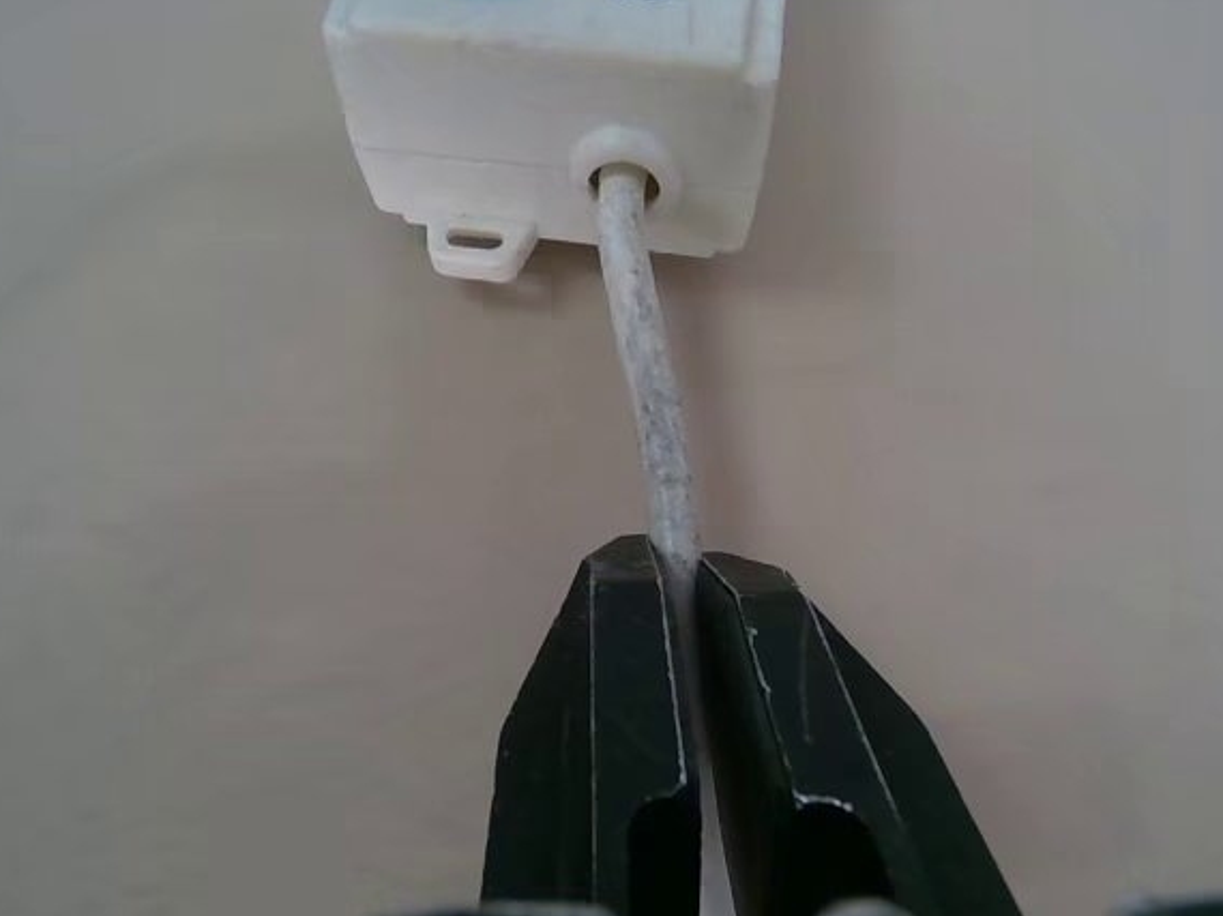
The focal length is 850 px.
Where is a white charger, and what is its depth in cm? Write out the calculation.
Pixel: (494, 93)
Endpoints: (348, 129), (769, 129)
Span in the image = 769 - 348 = 421 px
Real span ≈ 6.0 cm
Depth = focal length * real span / span in the image = 850 * 6.0 / 421 = 12.1 cm
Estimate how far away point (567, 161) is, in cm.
11.7
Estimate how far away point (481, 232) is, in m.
0.12
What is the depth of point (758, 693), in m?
0.07
